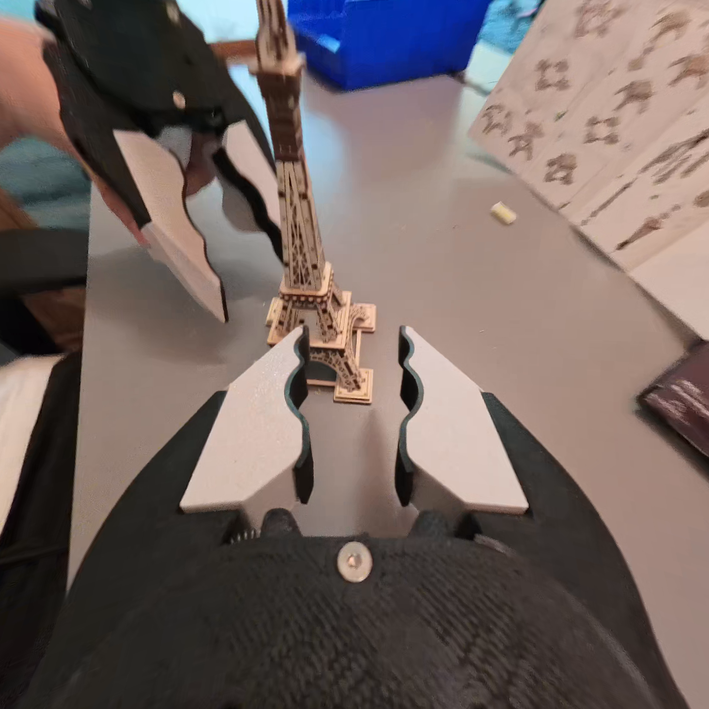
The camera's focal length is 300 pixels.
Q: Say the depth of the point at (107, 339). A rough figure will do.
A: 22 cm
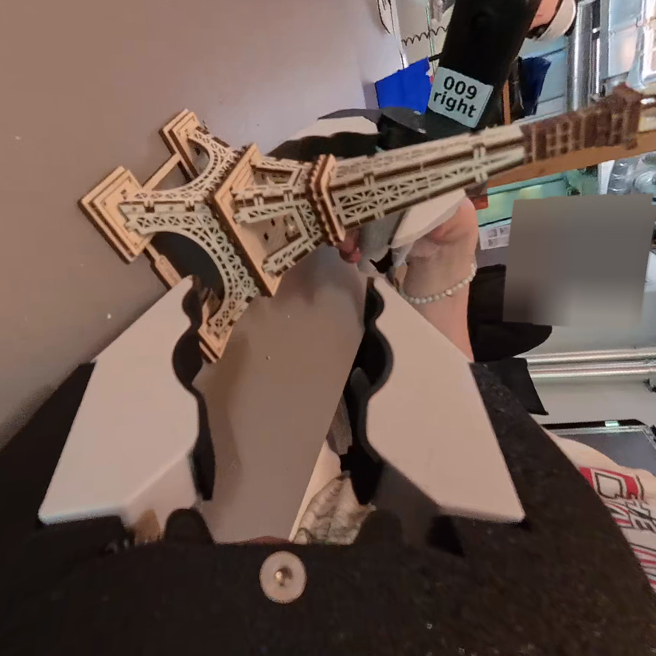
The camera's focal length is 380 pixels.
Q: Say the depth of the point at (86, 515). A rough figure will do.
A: 6 cm
